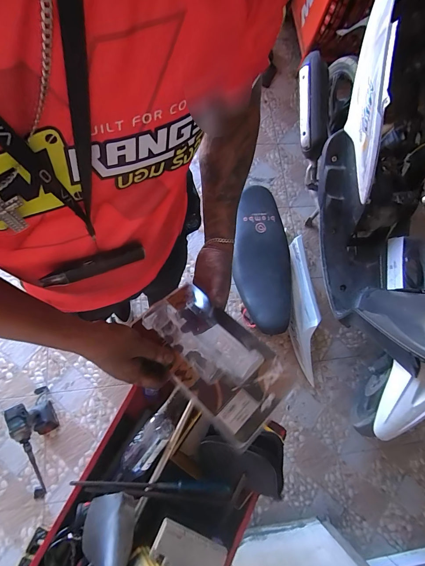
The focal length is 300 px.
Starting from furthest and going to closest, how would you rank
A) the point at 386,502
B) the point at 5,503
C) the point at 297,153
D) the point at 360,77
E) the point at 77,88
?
1. the point at 297,153
2. the point at 386,502
3. the point at 5,503
4. the point at 360,77
5. the point at 77,88

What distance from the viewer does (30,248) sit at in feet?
1.021

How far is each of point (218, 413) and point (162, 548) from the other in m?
0.298

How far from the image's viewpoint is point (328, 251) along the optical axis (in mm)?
1244

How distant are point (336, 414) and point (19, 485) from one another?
1326 millimetres

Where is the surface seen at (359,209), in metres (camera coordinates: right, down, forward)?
(0.560, -0.279, 1.133)

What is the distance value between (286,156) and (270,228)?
55.5 cm

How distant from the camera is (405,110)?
113.0cm

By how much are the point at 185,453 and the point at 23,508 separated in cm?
97.2

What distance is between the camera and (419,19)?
955mm

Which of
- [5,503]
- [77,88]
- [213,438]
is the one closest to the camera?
[77,88]

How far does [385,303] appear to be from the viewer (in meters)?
1.124

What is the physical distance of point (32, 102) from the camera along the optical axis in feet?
0.629

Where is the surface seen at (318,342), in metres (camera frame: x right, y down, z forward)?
(0.503, 0.285, 1.415)

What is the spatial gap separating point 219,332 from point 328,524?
121.3cm

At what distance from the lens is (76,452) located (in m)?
1.189

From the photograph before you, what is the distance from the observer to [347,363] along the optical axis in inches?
54.33

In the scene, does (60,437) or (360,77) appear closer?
(360,77)

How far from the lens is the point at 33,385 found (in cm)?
124.0

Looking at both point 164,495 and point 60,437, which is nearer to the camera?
point 164,495

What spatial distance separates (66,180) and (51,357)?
4.013 feet

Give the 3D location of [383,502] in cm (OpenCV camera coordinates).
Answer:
(72.2, 92.4, 125.1)

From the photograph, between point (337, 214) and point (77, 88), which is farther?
point (337, 214)
